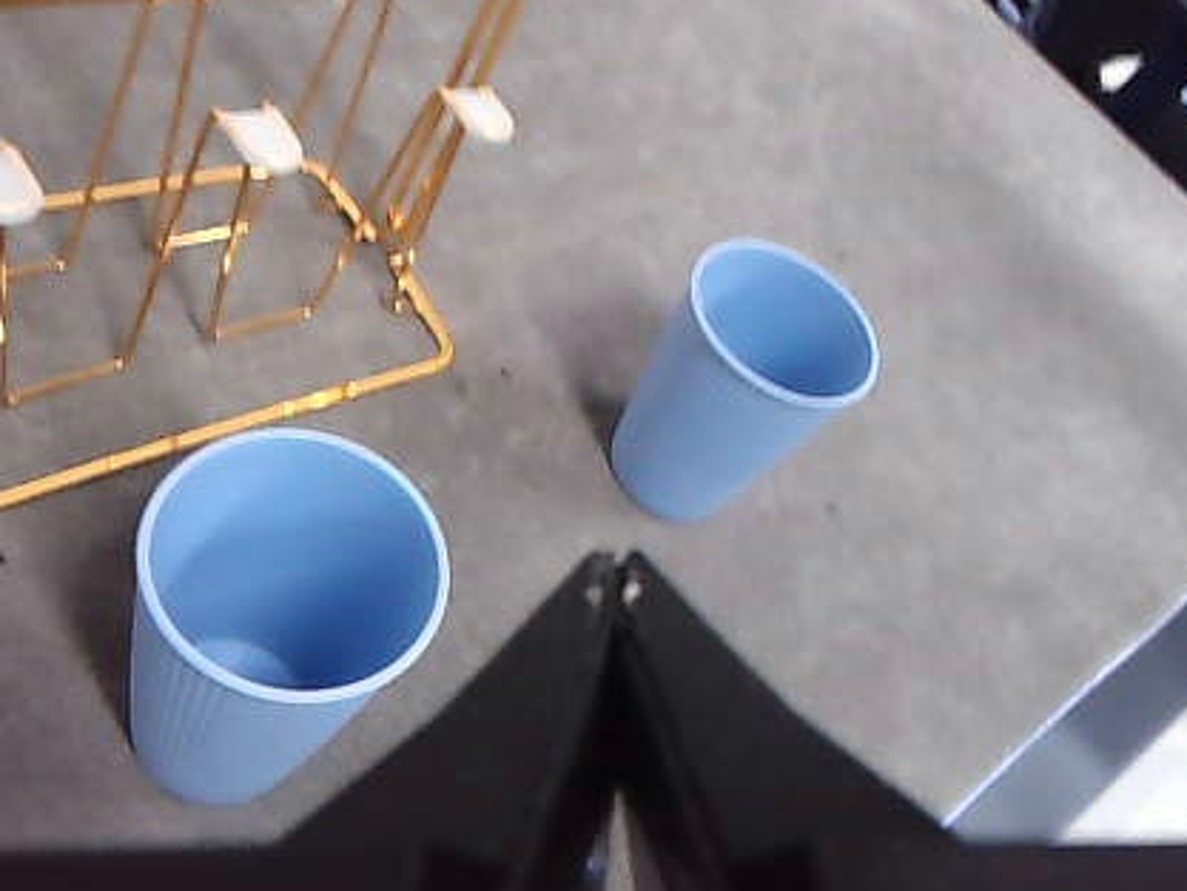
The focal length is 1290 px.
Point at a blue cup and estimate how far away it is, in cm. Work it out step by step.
Position in the image: (291, 553)
Endpoints: (281, 777), (300, 430)
Span in pixels = √((300 − 281)² + (777 − 430)²) = 348 px
Real span ≈ 10.7 cm
Distance from the camera = focal length × real span / span in pixels = 1290 × 10.7 / 348 = 39.7 cm
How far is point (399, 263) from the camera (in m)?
0.583
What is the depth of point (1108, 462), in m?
0.712
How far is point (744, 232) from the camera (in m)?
0.711
